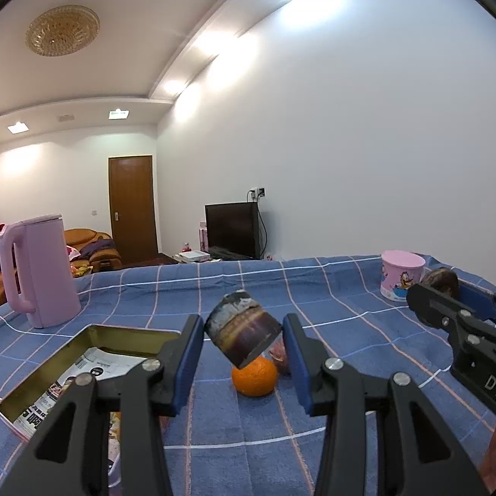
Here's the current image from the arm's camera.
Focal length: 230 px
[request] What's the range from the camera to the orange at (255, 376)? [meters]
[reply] 0.205
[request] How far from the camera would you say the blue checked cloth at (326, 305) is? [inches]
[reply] 16.2
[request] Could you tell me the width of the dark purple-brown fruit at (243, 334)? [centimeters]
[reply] 3.3
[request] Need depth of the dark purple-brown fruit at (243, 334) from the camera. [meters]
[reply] 0.107
